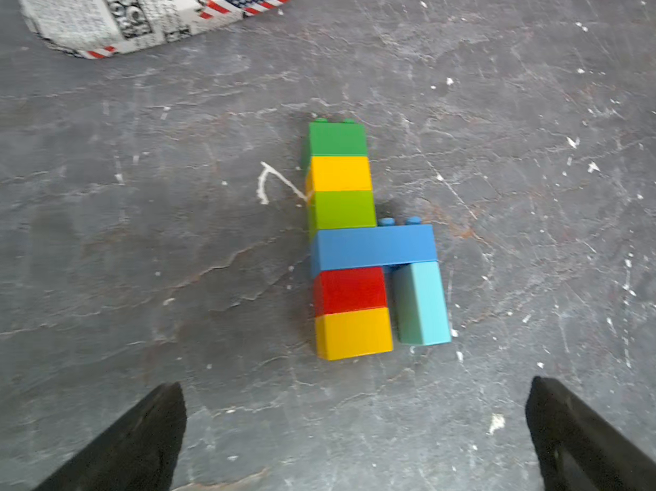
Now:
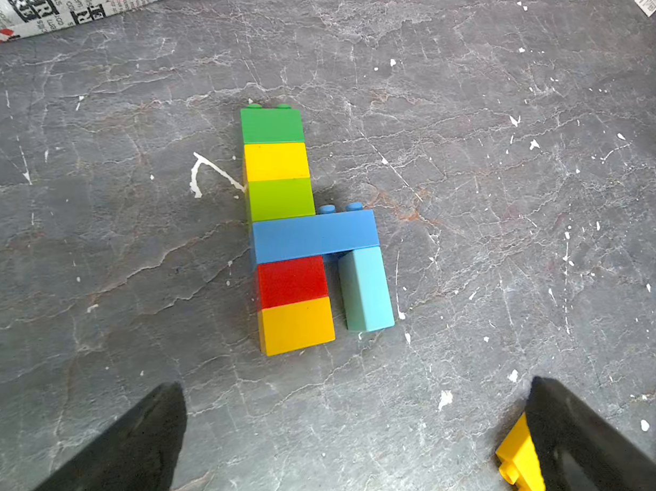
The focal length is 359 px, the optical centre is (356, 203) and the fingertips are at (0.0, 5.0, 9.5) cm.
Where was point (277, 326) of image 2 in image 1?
[337, 332]
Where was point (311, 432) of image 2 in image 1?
[362, 441]
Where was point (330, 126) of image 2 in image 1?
[388, 142]
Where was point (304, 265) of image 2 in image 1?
[365, 275]
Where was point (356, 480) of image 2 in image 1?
out of view
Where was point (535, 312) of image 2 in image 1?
[593, 341]
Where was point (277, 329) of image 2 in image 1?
[337, 335]
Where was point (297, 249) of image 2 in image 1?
[358, 258]
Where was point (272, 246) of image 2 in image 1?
[334, 254]
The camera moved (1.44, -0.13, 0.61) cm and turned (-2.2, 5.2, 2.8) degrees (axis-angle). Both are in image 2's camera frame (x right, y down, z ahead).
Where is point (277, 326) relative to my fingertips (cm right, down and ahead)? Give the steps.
In image 1: (337, 332)
Lens distortion: small
Corrected for the turn = (337, 332) rotated by (2.2, -5.2, -2.8) degrees = (311, 319)
Disparity in x = 311 - 277 = 34 px
Pixels from centre = 311 - 356 = -45 px
Depth = (focal length * move right - pixels from centre * move ahead) / disparity = (359 * 1.44 - (-45) * 0.61) / 34 = (516.96 - (-27.45)) / 34 = 544.41 / 34 = 16.0 cm
Right of the camera: about -3.5 cm
Down from the camera: about 5.1 cm
From the fingertips = (right, down, depth) - fingertips = (-3.5, 5.1, 16.0) - (0.0, 5.0, 9.5) = (-3.5, 0.1, 6.5) cm
Between the fingers? no
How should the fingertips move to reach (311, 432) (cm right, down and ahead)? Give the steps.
In image 1: (362, 441)
Lens distortion: small
Corrected for the turn = (362, 441) rotated by (2.2, -5.2, -2.8) degrees = (341, 422)
Disparity in x = 341 - 311 = 30 px
Pixels from centre = 341 - 356 = -15 px
Depth = (focal length * move right - pixels from centre * move ahead) / disparity = (359 * 1.44 - (-15) * 0.61) / 30 = (516.96 - (-9.15)) / 30 = 526.11 / 30 = 17.5 cm
Right of the camera: about -2.2 cm
Down from the camera: about 10.5 cm
From the fingertips = (right, down, depth) - fingertips = (-2.2, 10.5, 17.5) - (0.0, 5.0, 9.5) = (-2.2, 5.5, 8.0) cm
Between the fingers? no
